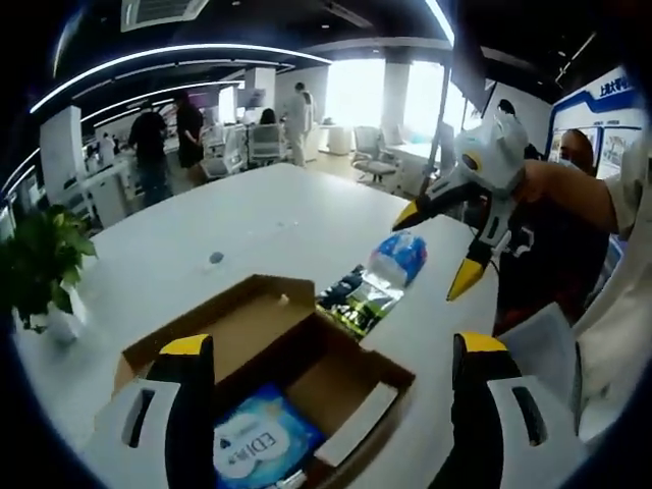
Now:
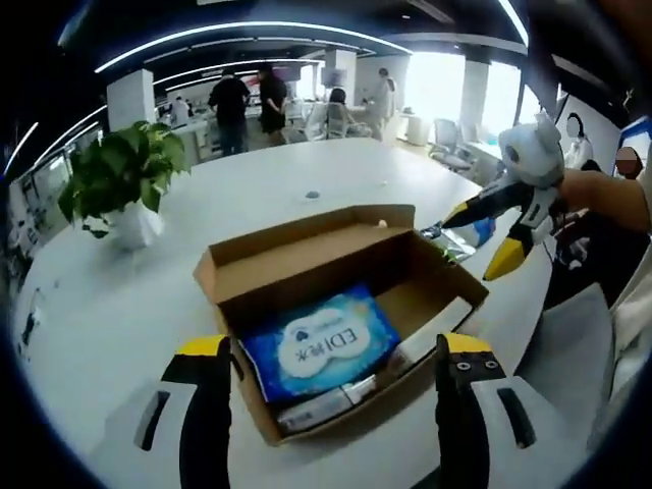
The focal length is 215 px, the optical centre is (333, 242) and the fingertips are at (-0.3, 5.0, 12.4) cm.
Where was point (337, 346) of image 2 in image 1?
[259, 451]
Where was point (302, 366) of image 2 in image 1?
[234, 469]
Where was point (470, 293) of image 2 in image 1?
[394, 375]
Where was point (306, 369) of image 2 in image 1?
[238, 471]
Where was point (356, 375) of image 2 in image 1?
[284, 474]
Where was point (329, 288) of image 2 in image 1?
[238, 393]
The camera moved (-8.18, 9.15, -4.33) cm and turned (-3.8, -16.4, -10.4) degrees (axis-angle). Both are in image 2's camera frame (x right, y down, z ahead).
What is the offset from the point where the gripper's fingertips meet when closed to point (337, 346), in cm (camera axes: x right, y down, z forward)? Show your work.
Same point in image 1: (259, 451)
Lens distortion: too large to triangulate
Depth ~ 22.7 cm
Right of the camera ~ 0.4 cm
Down from the camera ~ 12.0 cm
From the fingertips = (right, down, depth) - fingertips = (0.4, 12.0, 22.7) - (-0.3, 5.0, 12.4) = (0.7, 7.0, 10.3) cm
Between the fingers? no
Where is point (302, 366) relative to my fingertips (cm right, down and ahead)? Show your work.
Same point in image 1: (234, 469)
Lens distortion: too large to triangulate
Depth ~ 20.8 cm
Right of the camera ~ -3.5 cm
Down from the camera ~ 13.6 cm
From the fingertips = (right, down, depth) - fingertips = (-3.5, 13.6, 20.8) - (-0.3, 5.0, 12.4) = (-3.2, 8.6, 8.4) cm
Between the fingers? no
